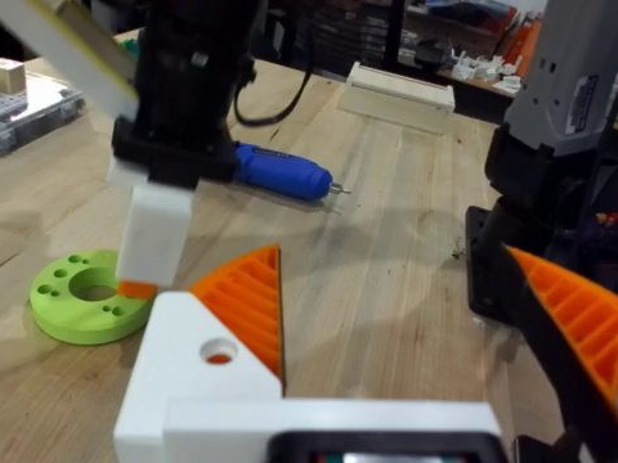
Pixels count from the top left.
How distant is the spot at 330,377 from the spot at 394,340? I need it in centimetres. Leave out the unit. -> 7.3
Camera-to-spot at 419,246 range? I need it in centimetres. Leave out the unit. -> 51.2
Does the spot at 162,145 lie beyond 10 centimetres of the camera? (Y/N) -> Y
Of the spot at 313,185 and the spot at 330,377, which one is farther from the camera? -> spot at 313,185
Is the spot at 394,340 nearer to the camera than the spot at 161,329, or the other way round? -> spot at 161,329
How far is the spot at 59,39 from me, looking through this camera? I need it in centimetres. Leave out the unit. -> 21.2
